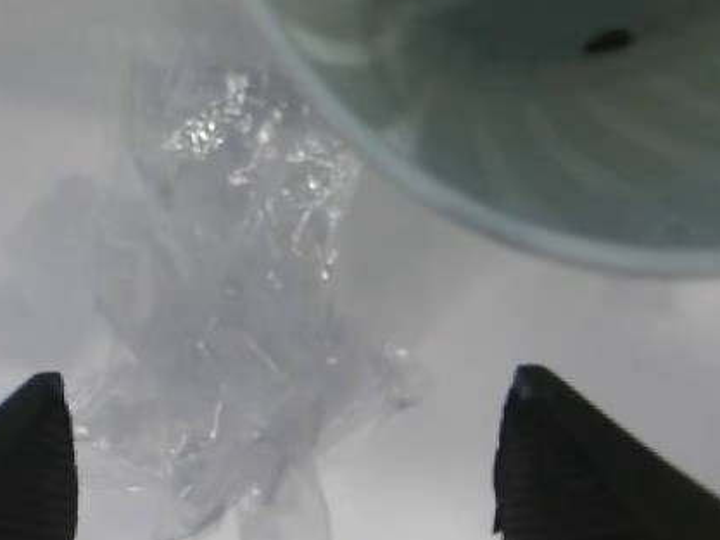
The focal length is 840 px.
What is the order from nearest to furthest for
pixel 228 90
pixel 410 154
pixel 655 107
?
1. pixel 410 154
2. pixel 655 107
3. pixel 228 90

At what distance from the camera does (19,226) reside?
0.158 meters

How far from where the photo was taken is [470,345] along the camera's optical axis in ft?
0.511

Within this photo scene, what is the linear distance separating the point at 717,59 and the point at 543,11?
2.9 cm

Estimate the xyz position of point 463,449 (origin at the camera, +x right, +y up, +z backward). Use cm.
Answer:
(1.9, -3.2, -15.9)

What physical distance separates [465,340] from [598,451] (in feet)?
0.196

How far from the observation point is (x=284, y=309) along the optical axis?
15.7 centimetres

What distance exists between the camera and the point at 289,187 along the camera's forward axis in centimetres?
15.3

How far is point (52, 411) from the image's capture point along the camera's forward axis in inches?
4.15

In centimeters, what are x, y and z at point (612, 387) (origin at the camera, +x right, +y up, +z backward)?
(4.4, -2.0, -15.5)

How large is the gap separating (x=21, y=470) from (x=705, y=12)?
0.126m

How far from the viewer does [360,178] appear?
15.2 centimetres

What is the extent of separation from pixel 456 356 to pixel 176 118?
67 millimetres

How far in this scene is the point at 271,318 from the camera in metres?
0.157

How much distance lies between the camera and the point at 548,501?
0.343ft

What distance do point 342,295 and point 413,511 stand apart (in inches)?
1.64

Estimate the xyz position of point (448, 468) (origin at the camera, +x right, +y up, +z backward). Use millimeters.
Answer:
(16, -36, -159)

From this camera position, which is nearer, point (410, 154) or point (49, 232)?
point (410, 154)

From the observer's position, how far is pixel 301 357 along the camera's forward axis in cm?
15.8

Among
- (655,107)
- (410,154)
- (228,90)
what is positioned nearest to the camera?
(410,154)

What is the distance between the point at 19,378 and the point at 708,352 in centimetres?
12.6

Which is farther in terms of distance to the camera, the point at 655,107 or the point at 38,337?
the point at 38,337
